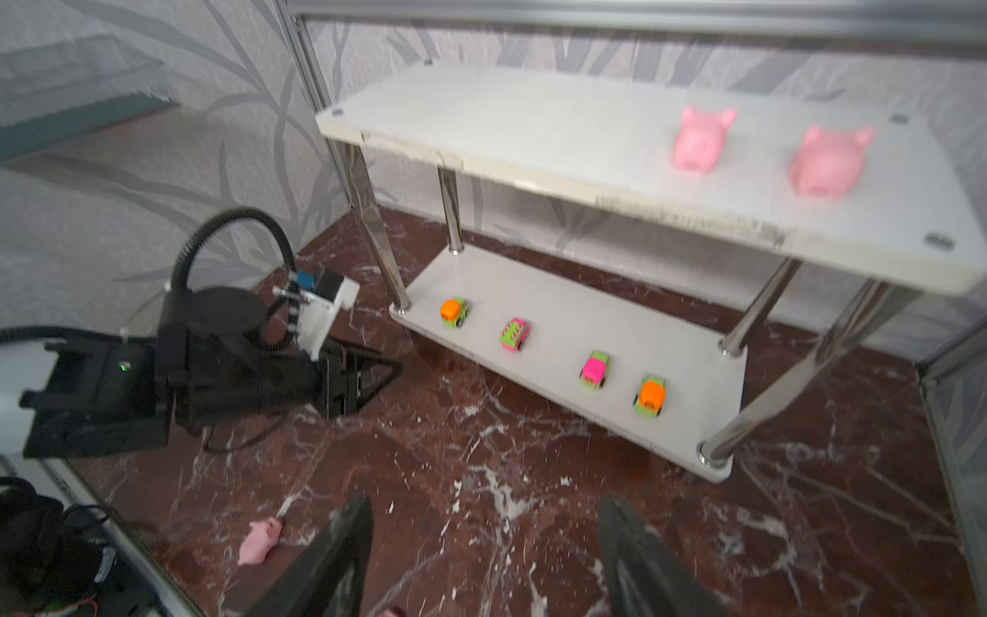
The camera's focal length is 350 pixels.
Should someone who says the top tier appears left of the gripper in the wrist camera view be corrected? yes
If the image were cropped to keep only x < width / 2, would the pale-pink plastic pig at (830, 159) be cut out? yes
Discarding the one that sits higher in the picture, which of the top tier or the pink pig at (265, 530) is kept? the pink pig
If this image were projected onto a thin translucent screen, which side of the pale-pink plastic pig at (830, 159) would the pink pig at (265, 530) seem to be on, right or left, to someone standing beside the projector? left
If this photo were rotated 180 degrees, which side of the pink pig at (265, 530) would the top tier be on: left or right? left
